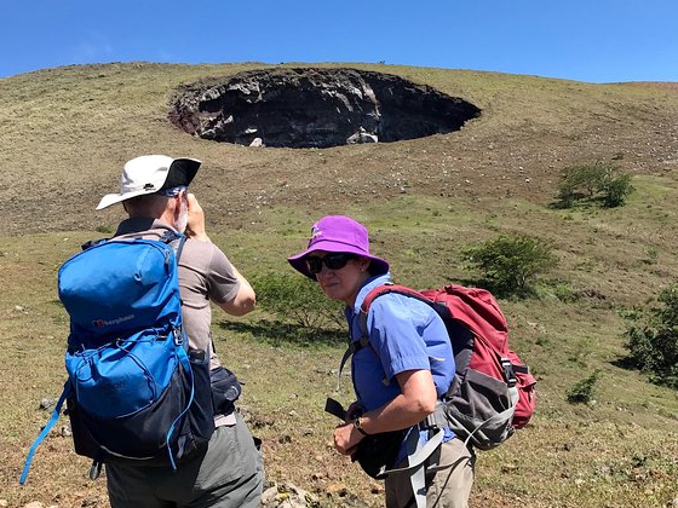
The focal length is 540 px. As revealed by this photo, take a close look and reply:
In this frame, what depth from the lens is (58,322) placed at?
32.4ft

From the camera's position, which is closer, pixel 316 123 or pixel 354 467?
pixel 354 467

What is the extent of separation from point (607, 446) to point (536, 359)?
437 centimetres

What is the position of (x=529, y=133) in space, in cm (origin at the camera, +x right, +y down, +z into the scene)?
(1151, -727, 3261)

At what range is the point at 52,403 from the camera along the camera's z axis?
5936mm

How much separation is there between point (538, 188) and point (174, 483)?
23616 millimetres

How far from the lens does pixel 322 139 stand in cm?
5022

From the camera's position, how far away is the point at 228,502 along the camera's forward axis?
1911mm

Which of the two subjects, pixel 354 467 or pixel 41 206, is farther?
pixel 41 206

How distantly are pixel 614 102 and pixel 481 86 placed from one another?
10062mm

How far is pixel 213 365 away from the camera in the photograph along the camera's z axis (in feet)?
6.59

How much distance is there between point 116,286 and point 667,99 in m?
48.5

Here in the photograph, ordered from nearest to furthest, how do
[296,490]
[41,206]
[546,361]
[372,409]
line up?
[372,409], [296,490], [546,361], [41,206]

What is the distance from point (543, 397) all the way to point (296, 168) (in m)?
21.3

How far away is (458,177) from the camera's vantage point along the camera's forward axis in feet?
81.5

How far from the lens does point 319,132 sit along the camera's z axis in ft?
163

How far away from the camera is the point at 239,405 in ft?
20.8

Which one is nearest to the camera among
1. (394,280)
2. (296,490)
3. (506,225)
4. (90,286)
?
(90,286)

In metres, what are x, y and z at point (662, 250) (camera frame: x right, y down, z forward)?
(10.19, -0.10, 16.97)

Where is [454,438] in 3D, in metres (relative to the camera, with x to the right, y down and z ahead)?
(0.45, 0.72, 2.11)

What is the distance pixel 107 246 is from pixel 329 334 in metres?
9.36

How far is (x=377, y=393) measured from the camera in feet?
6.45

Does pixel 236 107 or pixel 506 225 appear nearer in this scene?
pixel 506 225
